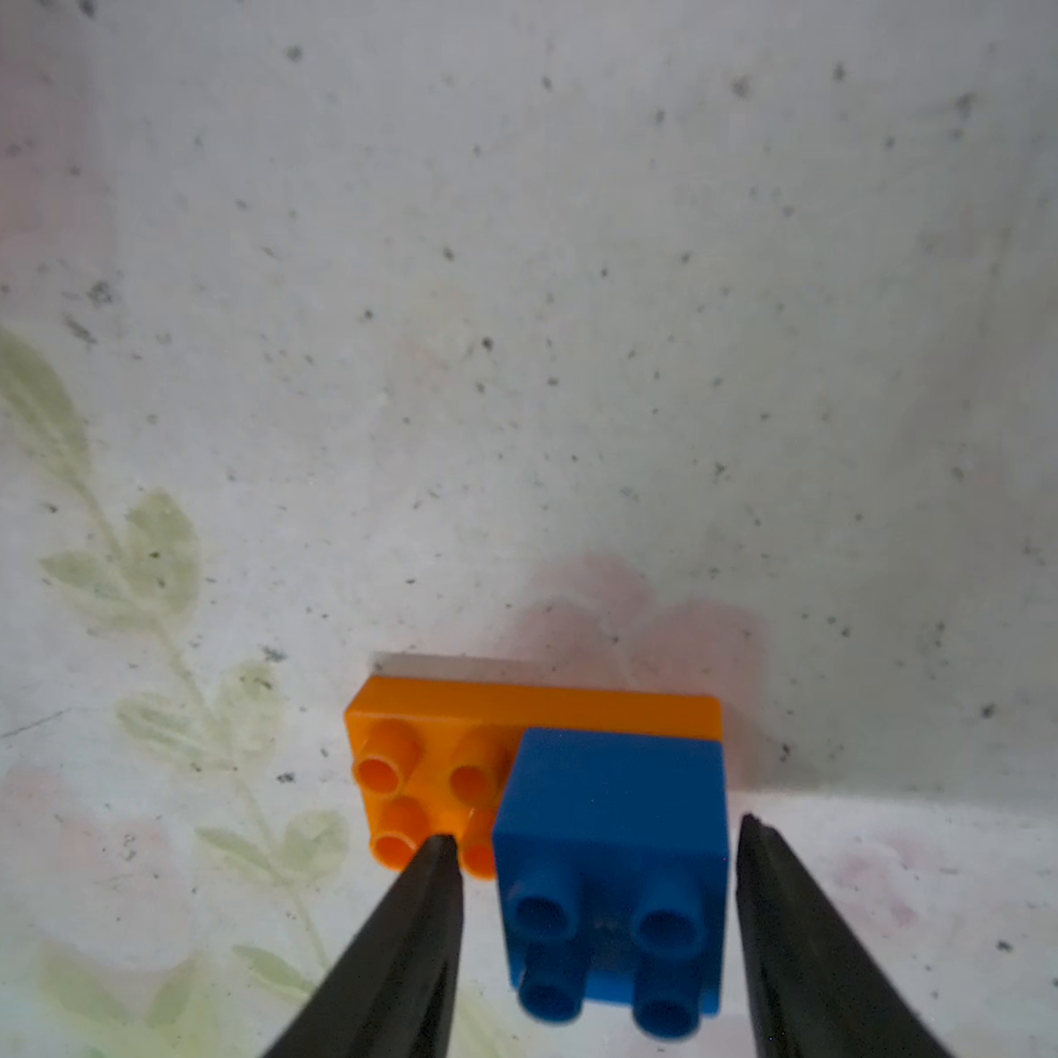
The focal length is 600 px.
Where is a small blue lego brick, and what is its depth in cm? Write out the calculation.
Location: (611, 822)
Edges: (498, 877), (726, 891)
Size in the image = sqrt((726 - 498)^2 + (891 - 877)^2) = 228 px
Actual size ≈ 3.2 cm
Distance from the camera = focal length * actual size / size in the image = 600 * 3.2 / 228 = 8.4 cm
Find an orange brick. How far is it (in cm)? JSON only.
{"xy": [433, 733], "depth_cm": 10.1}
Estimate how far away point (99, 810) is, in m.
0.136
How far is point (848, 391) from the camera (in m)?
0.081
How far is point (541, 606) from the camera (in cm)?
10.0
